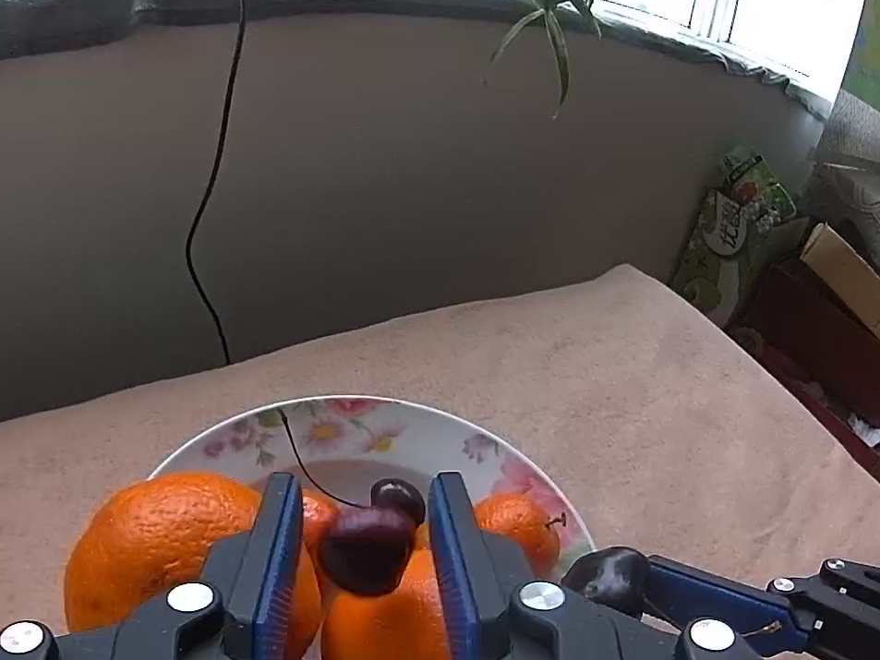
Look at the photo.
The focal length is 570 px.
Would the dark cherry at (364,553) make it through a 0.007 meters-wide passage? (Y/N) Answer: N.
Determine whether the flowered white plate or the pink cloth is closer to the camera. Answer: The flowered white plate.
